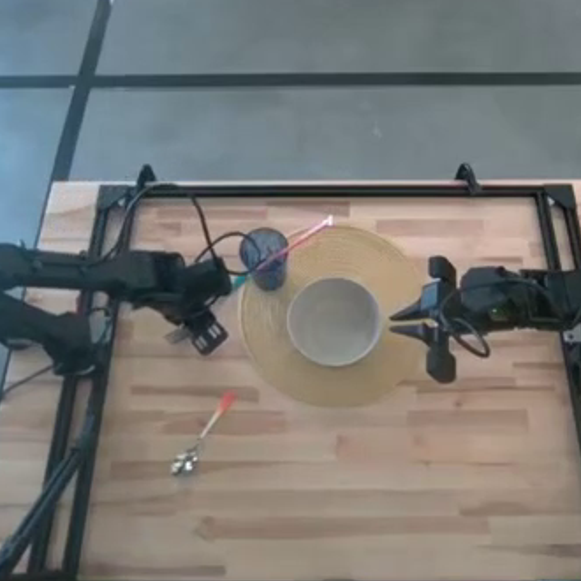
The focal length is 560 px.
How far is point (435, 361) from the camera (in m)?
0.789
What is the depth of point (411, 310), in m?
0.867
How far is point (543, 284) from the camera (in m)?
0.758
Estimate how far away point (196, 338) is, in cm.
95.7
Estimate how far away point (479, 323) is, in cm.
79.3
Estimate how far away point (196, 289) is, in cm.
86.6
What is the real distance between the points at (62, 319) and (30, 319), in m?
0.076
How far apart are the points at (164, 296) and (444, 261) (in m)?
0.422
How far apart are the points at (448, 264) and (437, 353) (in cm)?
14.8
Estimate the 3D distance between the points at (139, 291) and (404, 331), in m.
0.395
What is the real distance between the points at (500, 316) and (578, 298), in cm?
10.2
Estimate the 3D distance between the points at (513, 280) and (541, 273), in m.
0.086
